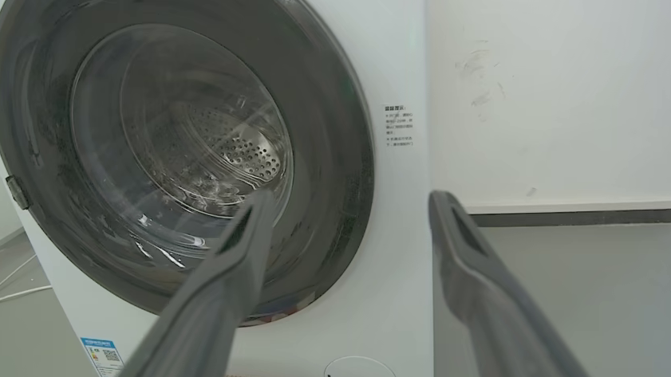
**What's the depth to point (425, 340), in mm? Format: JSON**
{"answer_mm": 563}

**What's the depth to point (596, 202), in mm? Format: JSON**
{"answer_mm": 1055}

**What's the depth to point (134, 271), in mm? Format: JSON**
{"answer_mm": 557}

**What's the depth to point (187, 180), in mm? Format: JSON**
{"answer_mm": 566}

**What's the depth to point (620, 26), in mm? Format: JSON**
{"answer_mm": 877}

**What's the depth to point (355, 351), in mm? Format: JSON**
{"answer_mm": 593}

